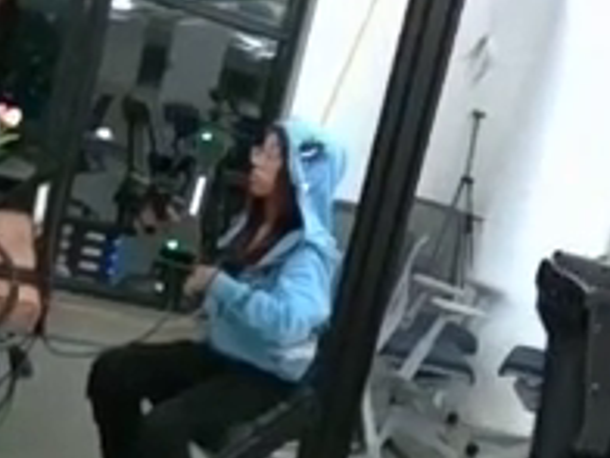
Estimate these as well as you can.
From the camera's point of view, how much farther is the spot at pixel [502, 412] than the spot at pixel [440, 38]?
around 11.9 feet

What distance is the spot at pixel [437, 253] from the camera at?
around 16.2 feet

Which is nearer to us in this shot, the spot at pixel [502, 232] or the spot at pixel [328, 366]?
the spot at pixel [328, 366]

